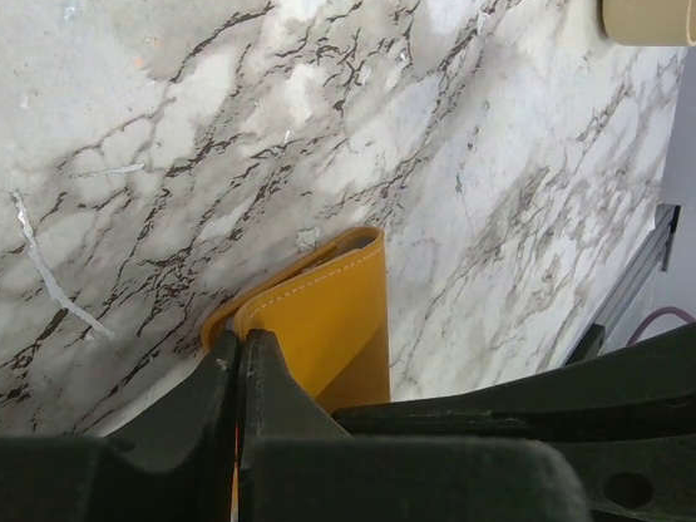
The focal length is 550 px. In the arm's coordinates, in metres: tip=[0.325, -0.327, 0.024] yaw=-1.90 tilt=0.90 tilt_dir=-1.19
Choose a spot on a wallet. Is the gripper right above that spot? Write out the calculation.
Wallet: pixel (317, 304)
Going straight down, the gripper lands at: (213, 327)
Error right in the image ≈ 0.028 m
Error up in the image ≈ 0.003 m
Image right, in the arm's axes = (cos(yaw), sin(yaw)) = (cos(-1.90), sin(-1.90)) = (-0.323, -0.946)
Image up, in the arm's axes = (-sin(yaw), cos(yaw)) = (0.946, -0.323)
Move = error right * image right + error up * image up = 0.028 * (-0.323, -0.946) + 0.003 * (0.946, -0.323) = (-0.006, -0.027) m
New position = tip + move = (0.325, -0.327) + (-0.006, -0.027) = (0.319, -0.354) m
Distance to move = sqrt((-0.006)^2 + (-0.027)^2) = 0.028 m
Lined up (within 0.02 m)? 0.028 >= 0.02, so no
